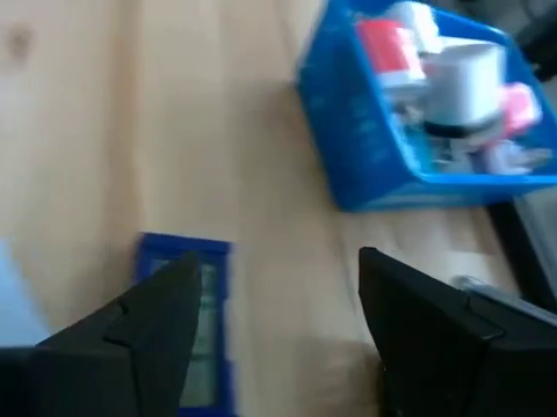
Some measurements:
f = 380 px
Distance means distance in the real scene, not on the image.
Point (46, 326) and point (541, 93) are twenty-eight centimetres apart.
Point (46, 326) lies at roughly eleven centimetres from the camera.
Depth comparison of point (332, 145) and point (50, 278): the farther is point (332, 145).
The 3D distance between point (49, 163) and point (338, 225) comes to thirteen centimetres.
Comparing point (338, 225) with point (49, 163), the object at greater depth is point (338, 225).
